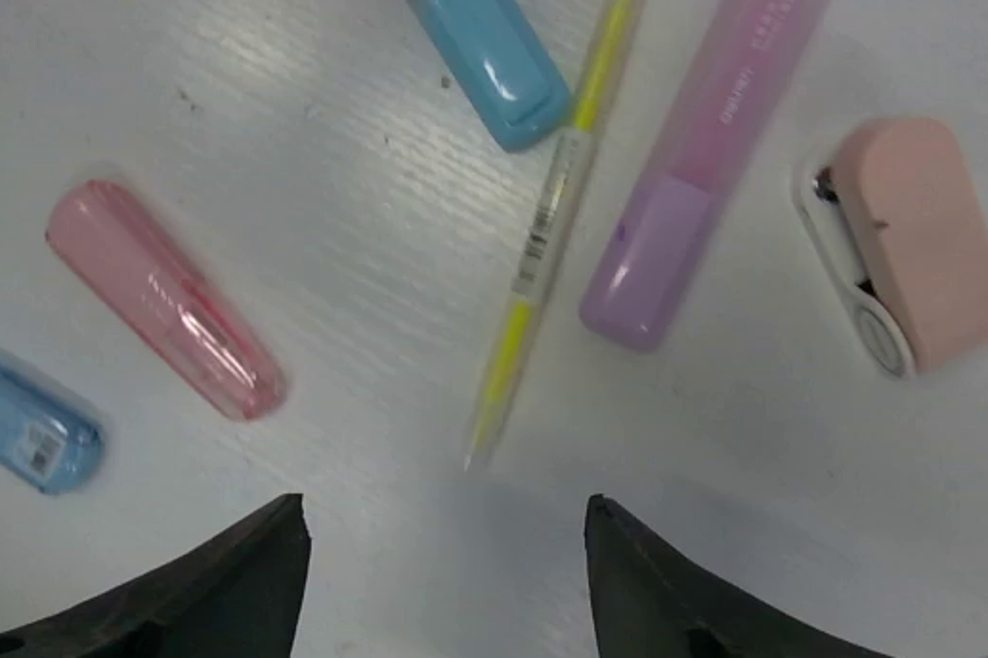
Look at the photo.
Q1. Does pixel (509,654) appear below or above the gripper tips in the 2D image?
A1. Below.

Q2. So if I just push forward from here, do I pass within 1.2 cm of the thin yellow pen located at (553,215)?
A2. No.

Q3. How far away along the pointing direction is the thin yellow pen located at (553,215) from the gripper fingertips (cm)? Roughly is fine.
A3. About 10 cm.

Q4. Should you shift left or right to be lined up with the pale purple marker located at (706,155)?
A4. Right.

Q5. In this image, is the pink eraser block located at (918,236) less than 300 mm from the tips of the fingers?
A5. Yes.

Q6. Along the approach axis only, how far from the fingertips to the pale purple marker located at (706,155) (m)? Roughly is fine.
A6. About 0.10 m.

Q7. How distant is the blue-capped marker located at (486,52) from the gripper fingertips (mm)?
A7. About 122 mm.

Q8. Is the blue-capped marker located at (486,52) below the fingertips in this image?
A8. No.

